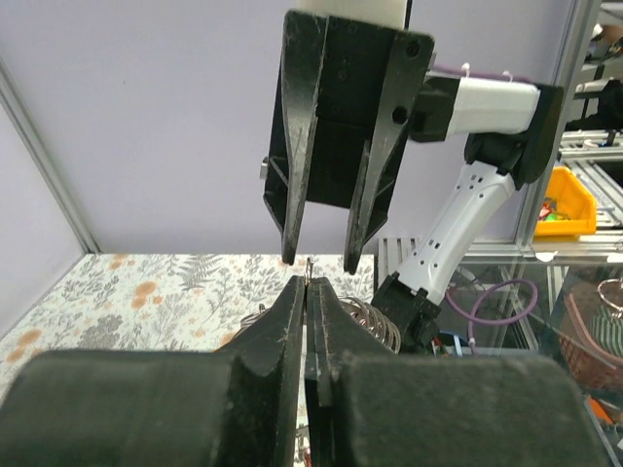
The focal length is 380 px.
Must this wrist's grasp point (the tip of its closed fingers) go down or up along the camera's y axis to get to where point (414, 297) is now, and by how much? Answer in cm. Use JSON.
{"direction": "down", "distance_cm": 5.7}

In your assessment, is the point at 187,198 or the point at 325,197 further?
the point at 187,198

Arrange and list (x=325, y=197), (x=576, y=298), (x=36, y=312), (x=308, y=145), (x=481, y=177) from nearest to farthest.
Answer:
(x=308, y=145), (x=325, y=197), (x=481, y=177), (x=576, y=298), (x=36, y=312)

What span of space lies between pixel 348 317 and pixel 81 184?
3.138 ft

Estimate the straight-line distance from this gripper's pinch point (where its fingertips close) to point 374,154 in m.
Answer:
0.072

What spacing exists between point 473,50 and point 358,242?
0.595m

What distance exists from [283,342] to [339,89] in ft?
0.515

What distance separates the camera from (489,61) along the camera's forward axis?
61.6 centimetres

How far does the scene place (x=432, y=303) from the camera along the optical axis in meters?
0.493

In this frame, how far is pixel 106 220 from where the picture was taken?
921 mm

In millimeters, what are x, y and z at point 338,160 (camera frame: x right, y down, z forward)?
(14, -45, 218)

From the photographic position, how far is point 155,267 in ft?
2.812

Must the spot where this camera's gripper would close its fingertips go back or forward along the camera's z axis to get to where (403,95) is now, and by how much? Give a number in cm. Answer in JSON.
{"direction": "forward", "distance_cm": 3.3}

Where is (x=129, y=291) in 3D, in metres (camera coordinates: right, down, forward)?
(-0.389, 0.111, 0.795)

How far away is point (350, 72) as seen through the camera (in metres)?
0.195

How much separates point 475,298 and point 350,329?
68.0cm

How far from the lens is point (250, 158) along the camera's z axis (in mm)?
777

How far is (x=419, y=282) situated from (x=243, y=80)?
476 mm

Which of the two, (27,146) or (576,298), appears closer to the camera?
(576,298)

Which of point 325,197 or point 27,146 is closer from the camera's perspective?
point 325,197

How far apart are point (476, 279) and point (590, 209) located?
0.285 metres

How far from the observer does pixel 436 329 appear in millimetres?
504

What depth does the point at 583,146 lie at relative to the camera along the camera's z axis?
3.654ft

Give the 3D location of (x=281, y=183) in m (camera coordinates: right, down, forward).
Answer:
(-0.019, -0.032, 0.220)

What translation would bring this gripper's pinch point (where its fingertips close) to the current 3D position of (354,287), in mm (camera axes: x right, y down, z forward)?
(83, 76, 586)

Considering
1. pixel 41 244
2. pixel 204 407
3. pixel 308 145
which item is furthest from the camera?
pixel 41 244

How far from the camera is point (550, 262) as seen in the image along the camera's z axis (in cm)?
74.2
